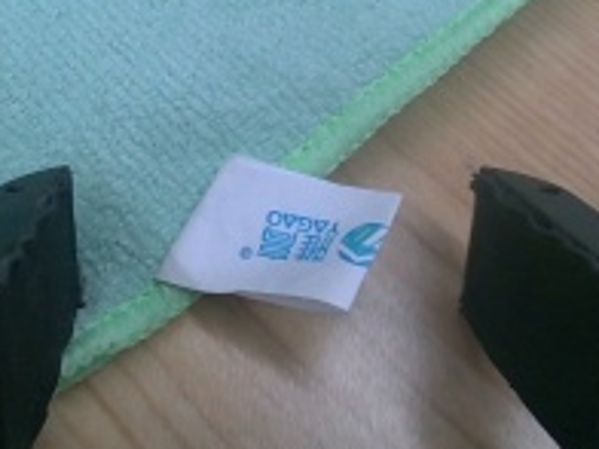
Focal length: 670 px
The distance between the lens and pixel (313, 395) is 103 millimeters.
The distance between the lens and pixel (178, 117) is 115 millimeters.
The distance between the lens and pixel (576, 236) is 76 millimeters.
The distance between the lens and pixel (423, 41) is 124 millimeters.
The distance between the lens and pixel (111, 279) is 103 millimeters.
The distance between the lens and pixel (493, 410) is 105 millimeters.
The actual distance between pixel (178, 117) and pixel (313, 395) is close to 52 millimeters.
